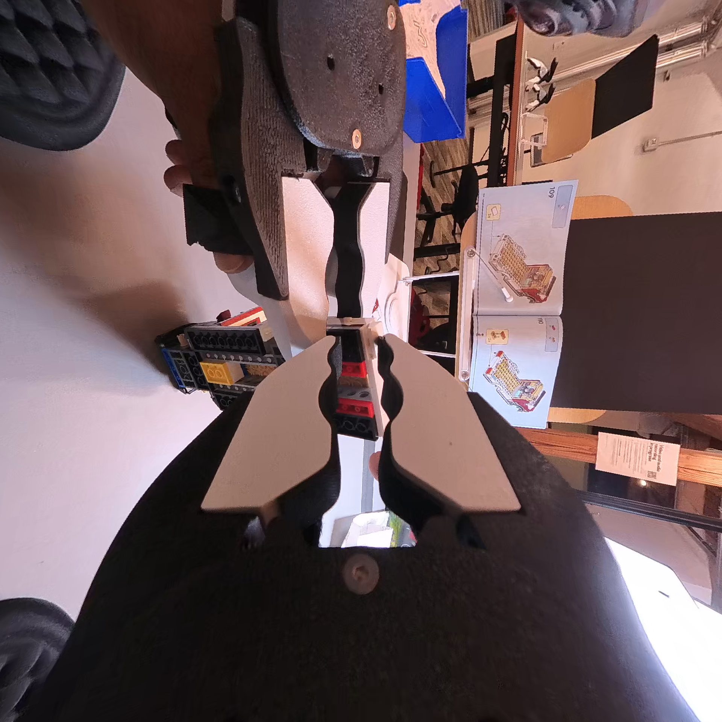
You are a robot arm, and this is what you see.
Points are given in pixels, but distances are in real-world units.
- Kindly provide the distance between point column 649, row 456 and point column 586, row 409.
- Just about 2364mm.
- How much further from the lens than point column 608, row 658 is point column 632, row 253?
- That's about 391mm.
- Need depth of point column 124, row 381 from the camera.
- I'd say 212mm.
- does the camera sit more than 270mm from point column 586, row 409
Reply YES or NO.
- YES
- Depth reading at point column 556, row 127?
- Its depth is about 1669mm.
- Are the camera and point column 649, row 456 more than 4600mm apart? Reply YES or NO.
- NO
